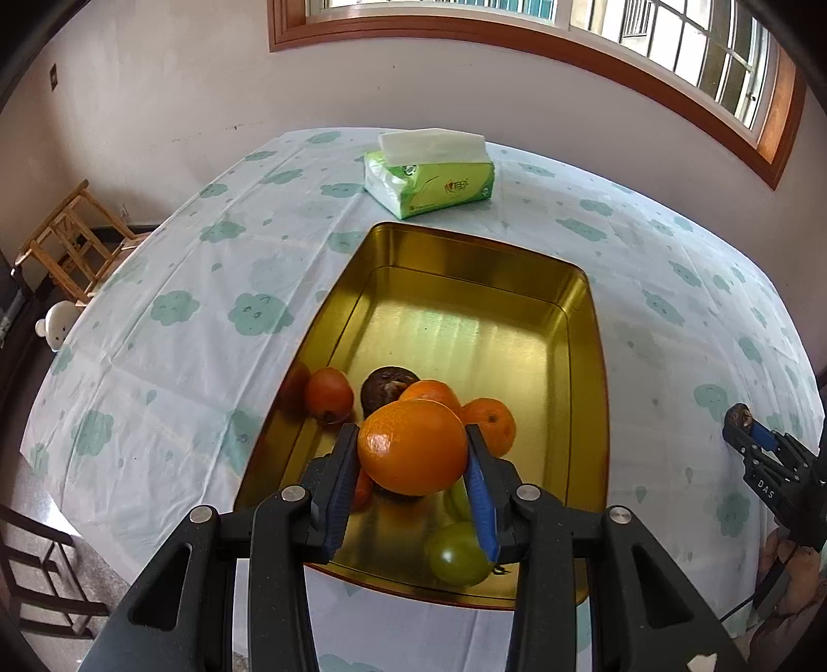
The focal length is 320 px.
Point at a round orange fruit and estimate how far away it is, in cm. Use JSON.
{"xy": [434, 391], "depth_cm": 16.2}
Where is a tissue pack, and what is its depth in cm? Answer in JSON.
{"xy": [432, 169], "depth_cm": 29.9}
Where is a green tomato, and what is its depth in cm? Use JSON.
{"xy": [458, 561], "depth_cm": 12.6}
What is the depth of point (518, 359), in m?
0.232
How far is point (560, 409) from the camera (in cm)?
20.9
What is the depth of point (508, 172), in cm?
43.0
